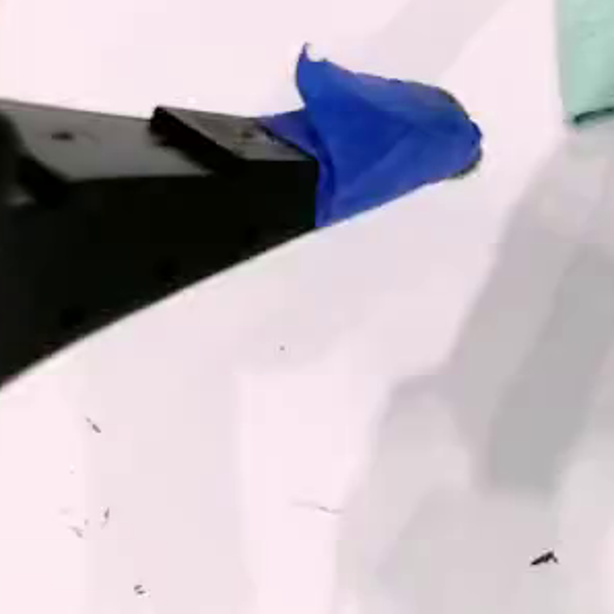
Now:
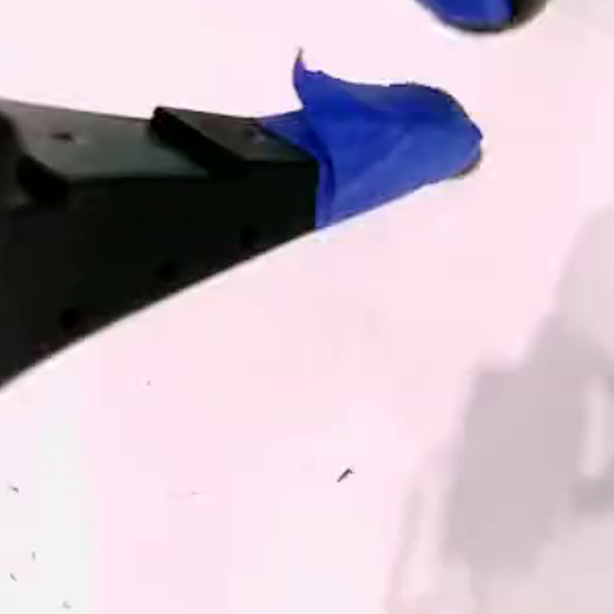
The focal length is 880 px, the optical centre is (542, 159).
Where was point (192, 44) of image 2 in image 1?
out of view
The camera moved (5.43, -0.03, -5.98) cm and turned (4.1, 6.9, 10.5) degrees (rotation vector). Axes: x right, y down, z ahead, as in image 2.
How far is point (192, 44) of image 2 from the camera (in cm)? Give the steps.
In image 1: out of view, so can't triangulate
Depth: about 27.9 cm
